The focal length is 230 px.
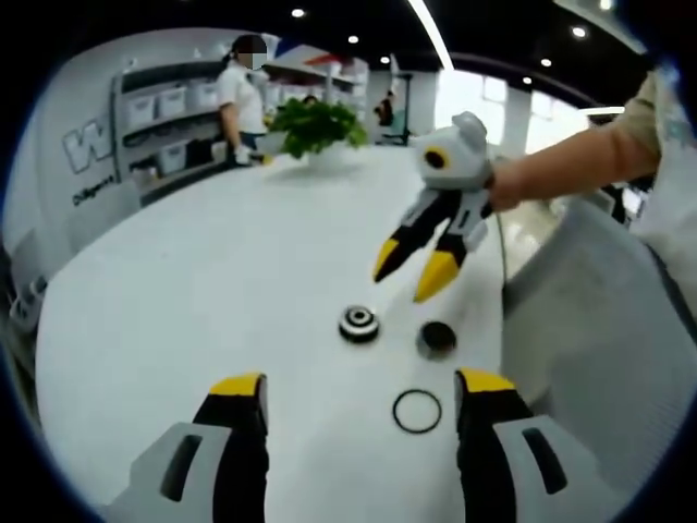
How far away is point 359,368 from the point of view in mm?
210

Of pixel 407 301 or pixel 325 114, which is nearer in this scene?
pixel 407 301

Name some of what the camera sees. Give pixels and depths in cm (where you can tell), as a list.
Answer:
- green plant [316, 122]: 66.7 cm
- loose black rubber ring [417, 411]

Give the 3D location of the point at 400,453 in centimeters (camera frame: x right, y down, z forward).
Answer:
(3.6, 15.1, 14.1)

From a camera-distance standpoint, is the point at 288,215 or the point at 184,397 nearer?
the point at 184,397

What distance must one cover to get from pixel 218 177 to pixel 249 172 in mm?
181

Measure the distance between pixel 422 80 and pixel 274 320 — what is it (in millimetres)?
5647

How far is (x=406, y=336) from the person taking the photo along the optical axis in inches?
9.57

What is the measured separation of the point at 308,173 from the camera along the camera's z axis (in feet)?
2.699

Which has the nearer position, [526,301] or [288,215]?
[526,301]

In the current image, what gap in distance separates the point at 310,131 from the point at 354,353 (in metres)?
0.743

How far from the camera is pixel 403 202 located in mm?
576

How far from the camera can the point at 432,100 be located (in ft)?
12.690

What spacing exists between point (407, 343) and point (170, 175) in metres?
2.254

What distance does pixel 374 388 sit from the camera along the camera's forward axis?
0.634 feet

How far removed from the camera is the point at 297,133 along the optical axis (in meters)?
0.700

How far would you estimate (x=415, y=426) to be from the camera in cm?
16.1

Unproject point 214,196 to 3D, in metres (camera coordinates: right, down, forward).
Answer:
(-0.482, -0.241, 0.654)
